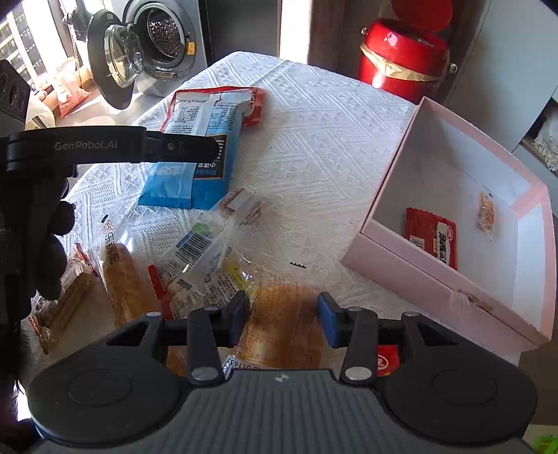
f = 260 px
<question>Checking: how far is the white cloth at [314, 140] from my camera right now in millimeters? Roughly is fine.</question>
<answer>about 279 mm</answer>
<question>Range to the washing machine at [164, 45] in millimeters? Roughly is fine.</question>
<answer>about 926 mm</answer>
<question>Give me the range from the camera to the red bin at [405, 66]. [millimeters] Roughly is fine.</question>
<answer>about 515 mm</answer>
